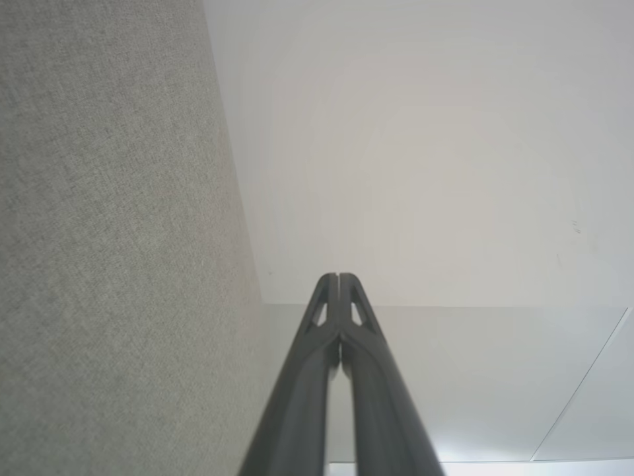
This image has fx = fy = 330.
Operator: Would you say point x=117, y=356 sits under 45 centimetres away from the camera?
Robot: yes
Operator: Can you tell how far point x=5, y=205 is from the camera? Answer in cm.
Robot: 12.9 centimetres
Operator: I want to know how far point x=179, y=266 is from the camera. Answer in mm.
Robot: 252 millimetres
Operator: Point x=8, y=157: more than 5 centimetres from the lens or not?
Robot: yes
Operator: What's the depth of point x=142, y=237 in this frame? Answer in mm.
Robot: 209 millimetres
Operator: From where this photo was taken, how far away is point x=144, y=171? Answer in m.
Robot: 0.212 metres
